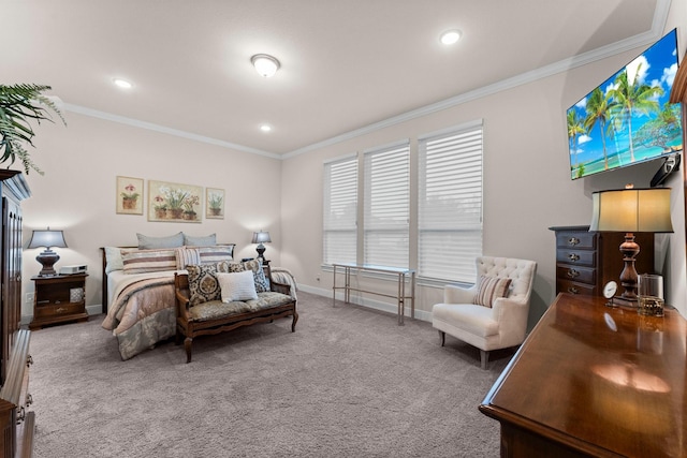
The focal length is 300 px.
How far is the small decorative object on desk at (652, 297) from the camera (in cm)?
159.5
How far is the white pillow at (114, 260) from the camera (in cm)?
418.4
